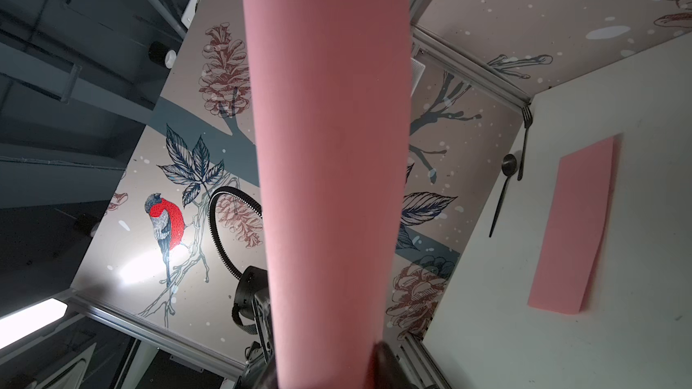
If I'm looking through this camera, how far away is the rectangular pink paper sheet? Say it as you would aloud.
forty-nine centimetres
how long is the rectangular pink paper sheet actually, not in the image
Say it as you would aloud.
thirty centimetres
